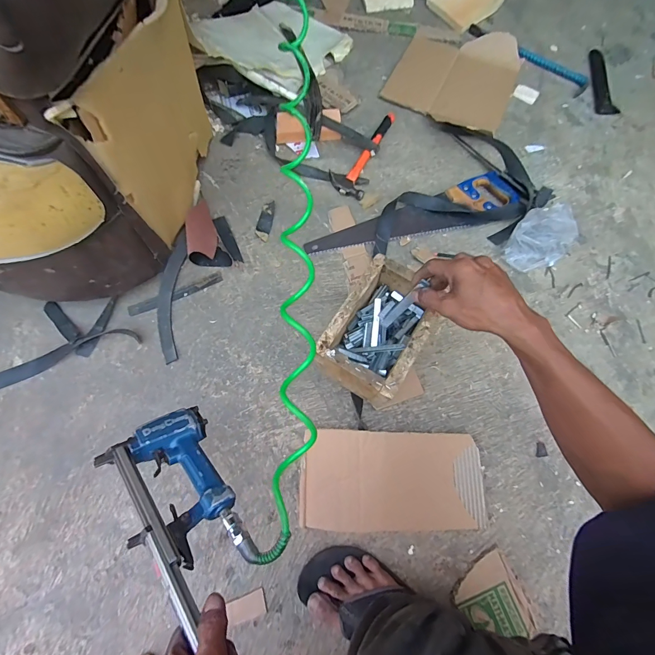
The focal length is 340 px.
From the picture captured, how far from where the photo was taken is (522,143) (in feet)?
2.742

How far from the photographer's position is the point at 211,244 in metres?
0.724

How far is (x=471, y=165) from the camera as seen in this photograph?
81.1cm

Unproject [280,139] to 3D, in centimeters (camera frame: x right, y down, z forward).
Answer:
(-11.3, -44.8, 81.2)

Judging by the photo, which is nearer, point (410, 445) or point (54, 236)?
point (54, 236)

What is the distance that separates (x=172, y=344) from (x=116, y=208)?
0.268 meters

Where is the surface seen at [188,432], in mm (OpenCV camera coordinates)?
(-201, 151, 492)

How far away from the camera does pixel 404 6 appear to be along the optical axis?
3.141ft

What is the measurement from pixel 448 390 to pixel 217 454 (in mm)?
453

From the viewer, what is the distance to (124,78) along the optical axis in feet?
1.514

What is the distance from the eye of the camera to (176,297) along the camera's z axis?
710mm

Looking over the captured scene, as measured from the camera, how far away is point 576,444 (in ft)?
1.146

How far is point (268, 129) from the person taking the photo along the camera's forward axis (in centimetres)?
83.4

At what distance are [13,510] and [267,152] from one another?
0.870 meters

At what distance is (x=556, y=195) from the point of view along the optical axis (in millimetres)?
794

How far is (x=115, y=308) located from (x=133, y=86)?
15.99 inches

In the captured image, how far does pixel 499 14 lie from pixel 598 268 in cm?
78.2

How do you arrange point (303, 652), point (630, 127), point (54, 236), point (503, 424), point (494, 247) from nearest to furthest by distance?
point (54, 236), point (303, 652), point (503, 424), point (494, 247), point (630, 127)

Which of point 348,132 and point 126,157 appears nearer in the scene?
point 126,157

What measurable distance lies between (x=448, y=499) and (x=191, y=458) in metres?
0.434

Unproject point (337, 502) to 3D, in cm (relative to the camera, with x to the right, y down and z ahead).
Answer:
(1.7, 30.1, 58.5)

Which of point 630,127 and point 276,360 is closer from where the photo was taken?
point 276,360

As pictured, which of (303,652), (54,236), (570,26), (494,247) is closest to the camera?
(54,236)
